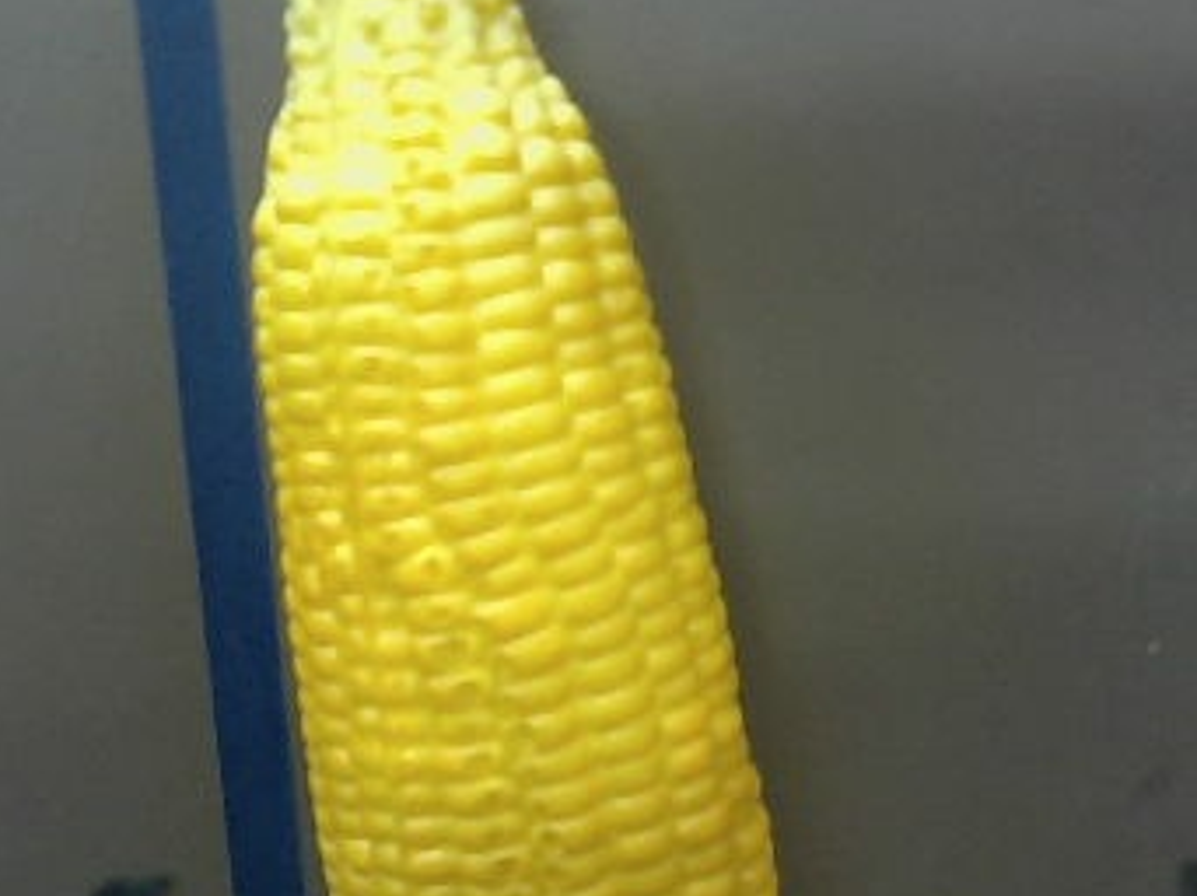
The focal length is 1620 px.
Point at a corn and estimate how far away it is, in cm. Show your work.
Location: (544, 838)
Endpoints: (282, 542), (688, 469)
Size in pixels = √((688 - 282)² + (542 - 469)²) = 413 px
Real size ≈ 4.3 cm
Distance from the camera = focal length · real size / size in pixels = 1620 · 4.3 / 413 = 16.9 cm
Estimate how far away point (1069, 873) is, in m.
0.21
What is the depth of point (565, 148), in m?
0.17
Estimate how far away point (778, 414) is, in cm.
19.6
